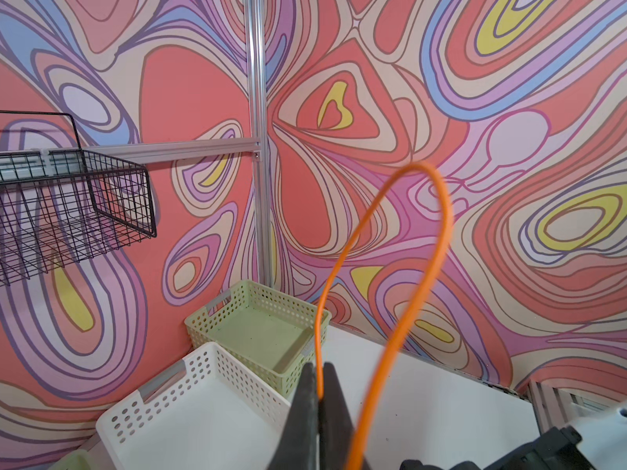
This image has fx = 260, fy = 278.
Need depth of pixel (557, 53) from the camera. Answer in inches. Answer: That's 16.2 inches.
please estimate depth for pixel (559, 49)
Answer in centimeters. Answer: Depth: 41.1 centimeters.
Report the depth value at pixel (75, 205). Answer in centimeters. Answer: Around 42.3 centimeters.
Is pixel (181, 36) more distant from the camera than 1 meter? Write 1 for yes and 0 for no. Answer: 0
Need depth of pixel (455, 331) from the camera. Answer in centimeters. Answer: Looks like 64.1 centimeters.
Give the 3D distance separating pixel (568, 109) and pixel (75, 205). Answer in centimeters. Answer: It comes to 81.6 centimeters.
